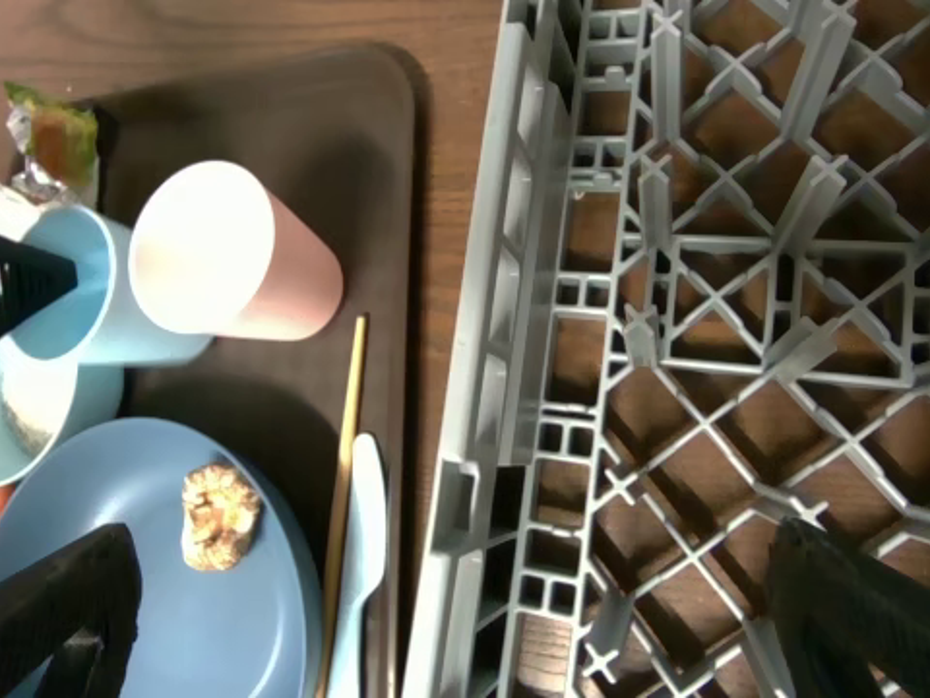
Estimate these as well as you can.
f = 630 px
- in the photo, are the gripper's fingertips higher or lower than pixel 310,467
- The gripper's fingertips are lower in the photo.
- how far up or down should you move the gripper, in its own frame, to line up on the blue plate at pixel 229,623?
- For the arm to point straight at the blue plate at pixel 229,623, its up/down shift in the gripper frame is 19.7 cm down.
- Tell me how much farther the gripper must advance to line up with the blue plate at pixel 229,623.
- About 16.5 cm.
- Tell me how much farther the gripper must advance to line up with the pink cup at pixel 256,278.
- About 17.7 cm.
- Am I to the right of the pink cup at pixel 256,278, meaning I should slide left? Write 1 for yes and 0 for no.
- 1
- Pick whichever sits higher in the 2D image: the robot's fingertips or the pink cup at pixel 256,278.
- The pink cup at pixel 256,278 is higher in the 2D image.
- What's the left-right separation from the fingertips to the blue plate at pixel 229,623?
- Roughly 12.1 cm to the left for the blue plate at pixel 229,623.
